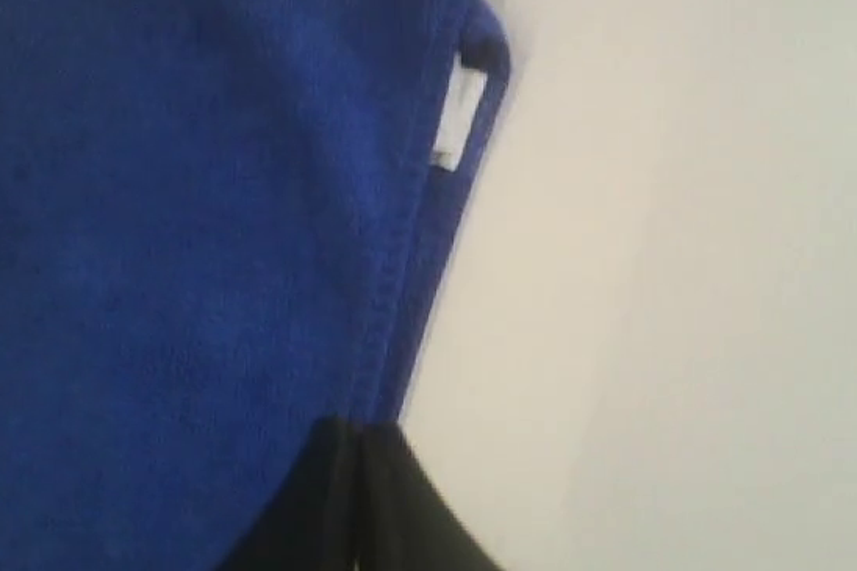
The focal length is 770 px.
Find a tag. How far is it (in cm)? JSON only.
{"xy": [449, 119], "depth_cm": 19.0}
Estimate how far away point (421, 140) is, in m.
0.188
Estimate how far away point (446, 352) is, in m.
0.193
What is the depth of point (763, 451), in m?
0.180
